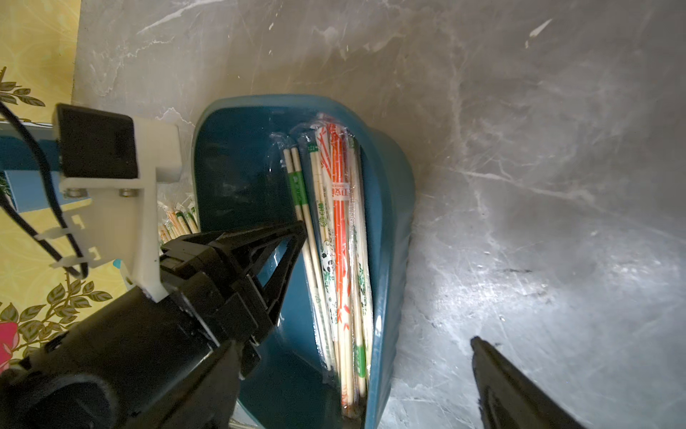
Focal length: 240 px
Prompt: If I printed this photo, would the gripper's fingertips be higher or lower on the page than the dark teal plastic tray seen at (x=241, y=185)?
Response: lower

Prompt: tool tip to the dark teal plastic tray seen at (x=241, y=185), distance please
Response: 16.8 cm

